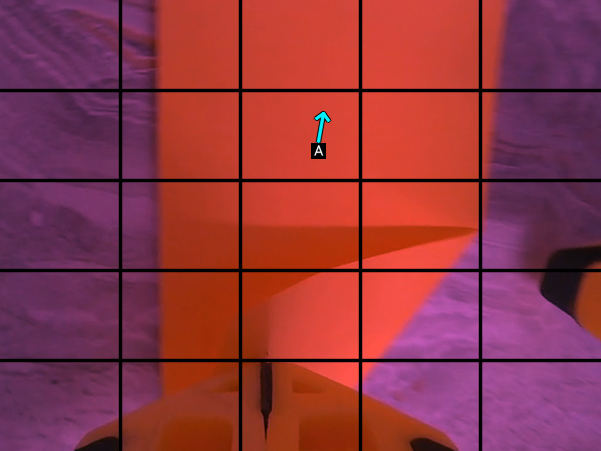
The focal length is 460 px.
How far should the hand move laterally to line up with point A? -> 13 mm to the right
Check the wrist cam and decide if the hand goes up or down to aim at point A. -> up
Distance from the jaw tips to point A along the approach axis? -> about 39 mm
